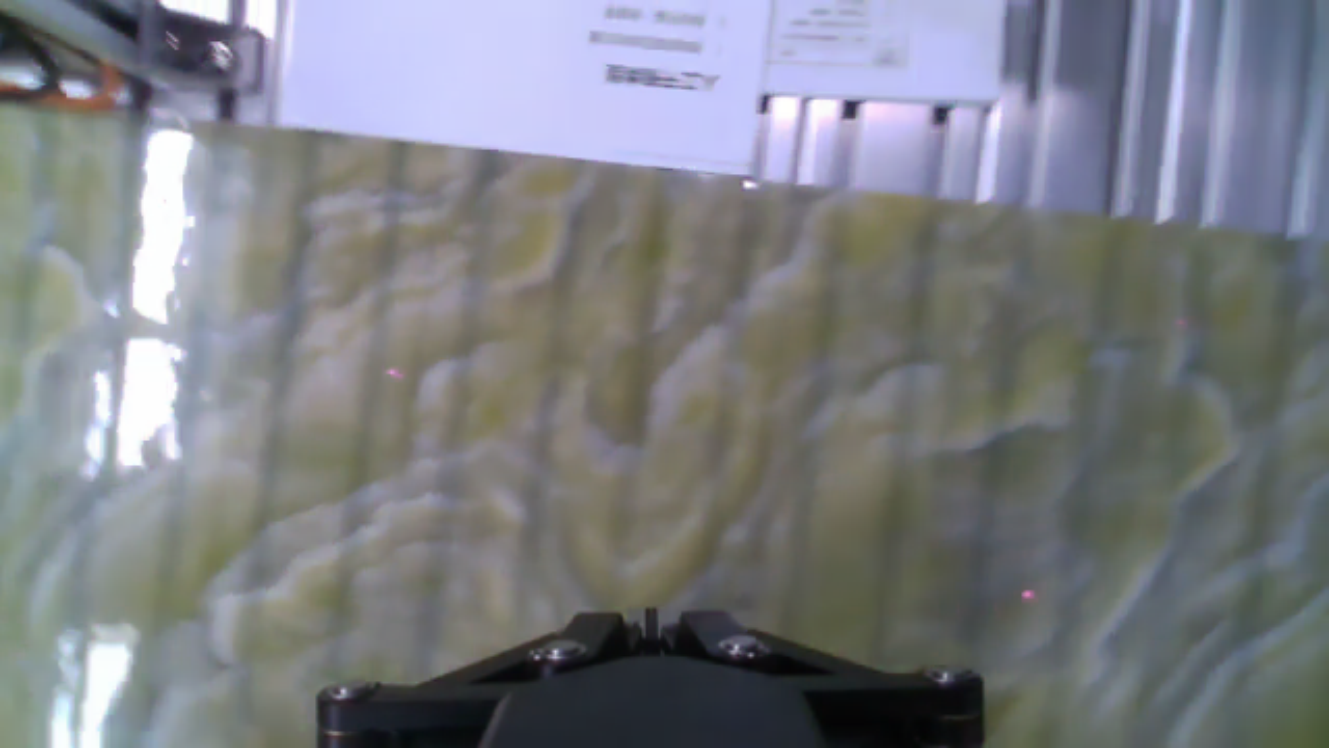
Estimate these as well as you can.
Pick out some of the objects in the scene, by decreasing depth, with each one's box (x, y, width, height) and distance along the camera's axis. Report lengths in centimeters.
1. white cardboard box: [278, 0, 492, 175]; 41.3 cm
2. white cardboard box: [766, 0, 239, 104]; 41.2 cm

